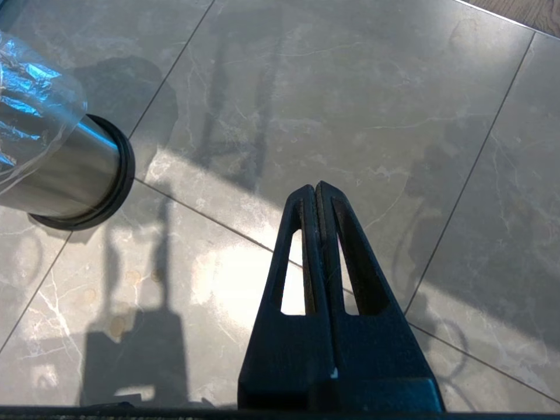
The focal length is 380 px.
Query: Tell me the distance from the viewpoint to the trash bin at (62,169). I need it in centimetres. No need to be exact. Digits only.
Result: 54
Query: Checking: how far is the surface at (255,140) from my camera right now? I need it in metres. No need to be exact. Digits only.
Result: 0.69
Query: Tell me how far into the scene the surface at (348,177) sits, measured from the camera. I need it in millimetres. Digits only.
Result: 658
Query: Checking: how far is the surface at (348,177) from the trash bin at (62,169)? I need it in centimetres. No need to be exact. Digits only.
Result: 45
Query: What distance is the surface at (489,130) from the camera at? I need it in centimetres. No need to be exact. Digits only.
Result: 65
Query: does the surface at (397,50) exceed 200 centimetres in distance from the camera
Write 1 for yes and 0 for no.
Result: 0
